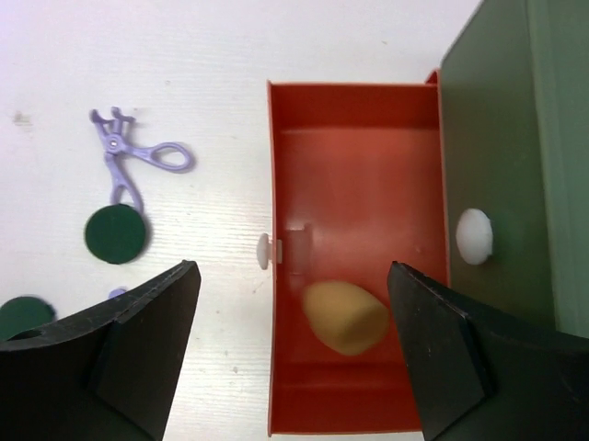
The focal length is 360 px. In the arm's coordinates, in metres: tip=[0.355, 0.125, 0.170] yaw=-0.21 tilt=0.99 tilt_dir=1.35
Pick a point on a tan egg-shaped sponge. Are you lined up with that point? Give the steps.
Tan egg-shaped sponge: at (348, 319)
Going straight down, the gripper lands at: (292, 269)
Offset right in the picture ≈ 0.032 m
Offset up in the picture ≈ -0.028 m
Picture right, in the arm's axes = (cos(yaw), sin(yaw)) = (cos(-0.21), sin(-0.21)) = (0.978, -0.208)
Picture up, in the arm's axes = (-sin(yaw), cos(yaw)) = (0.208, 0.978)
Move = offset right × picture right + offset up × picture up = 0.032 × (0.978, -0.208) + (-0.028) × (0.208, 0.978) = (0.025, -0.034) m
Target = tip + move = (0.355, 0.125) + (0.025, -0.034) = (0.380, 0.091) m
Distance to move = √(0.025² + (-0.034)²) = 0.042 m
Lined up (within 0.02 m)? 0.042 ≥ 0.02, so no
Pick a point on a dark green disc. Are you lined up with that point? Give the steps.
Dark green disc: at (115, 233)
Going straight down, the gripper lands at: (292, 269)
Offset right in the picture ≈ -0.153 m
Offset up in the picture ≈ 0.032 m
Picture right, in the arm's axes = (cos(yaw), sin(yaw)) = (cos(-0.21), sin(-0.21)) = (0.978, -0.208)
Picture up, in the arm's axes = (-sin(yaw), cos(yaw)) = (0.208, 0.978)
Move = offset right × picture right + offset up × picture up = -0.153 × (0.978, -0.208) + 0.032 × (0.208, 0.978) = (-0.143, 0.063) m
Target = tip + move = (0.355, 0.125) + (-0.143, 0.063) = (0.212, 0.188) m
Distance to move = √((-0.143)² + 0.063²) = 0.156 m
Lined up (within 0.02 m)? 0.156 ≥ 0.02, so no
